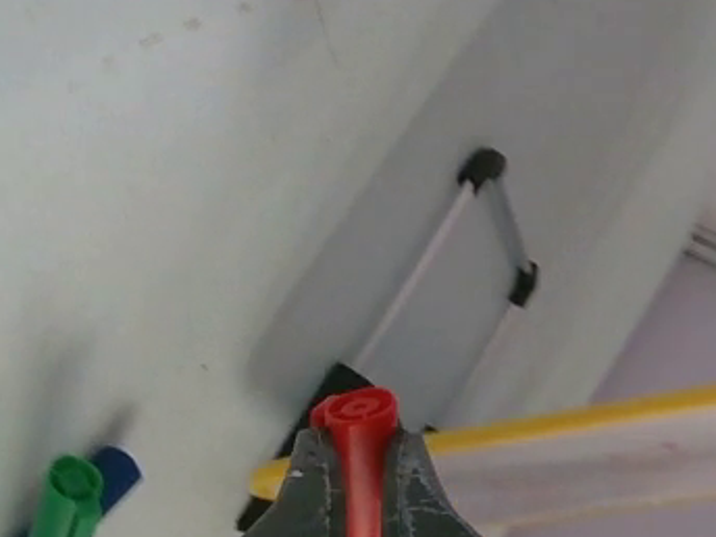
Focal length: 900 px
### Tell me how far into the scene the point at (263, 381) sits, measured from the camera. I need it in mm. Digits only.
288

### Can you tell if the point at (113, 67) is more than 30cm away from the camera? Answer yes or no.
no

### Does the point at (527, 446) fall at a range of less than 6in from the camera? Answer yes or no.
no

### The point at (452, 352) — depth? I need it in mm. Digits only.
438

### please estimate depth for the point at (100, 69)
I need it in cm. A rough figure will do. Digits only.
17

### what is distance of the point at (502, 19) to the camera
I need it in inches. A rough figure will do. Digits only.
12

